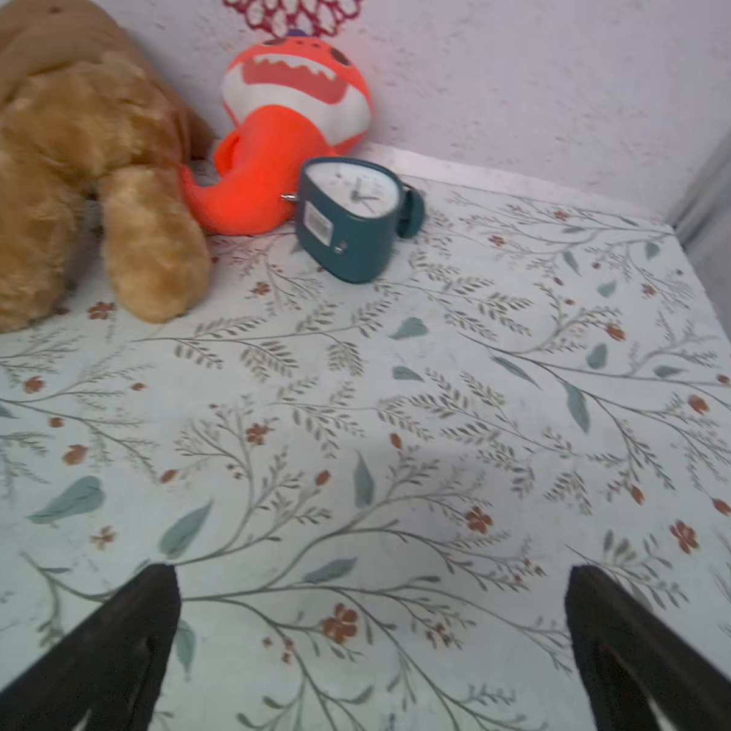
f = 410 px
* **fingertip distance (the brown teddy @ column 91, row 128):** 30.9 centimetres
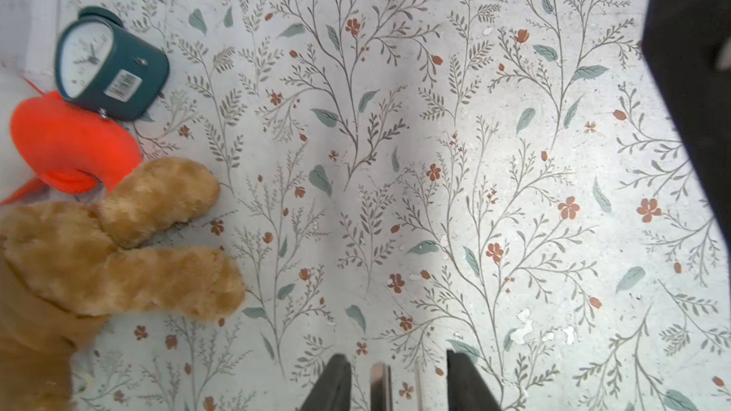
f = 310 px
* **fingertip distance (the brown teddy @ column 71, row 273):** 30.4 centimetres
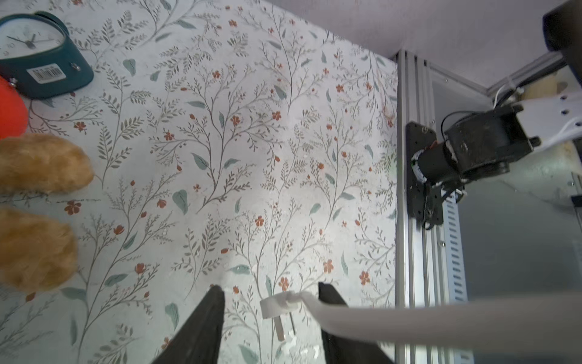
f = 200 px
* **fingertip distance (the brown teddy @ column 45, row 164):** 27.9 centimetres
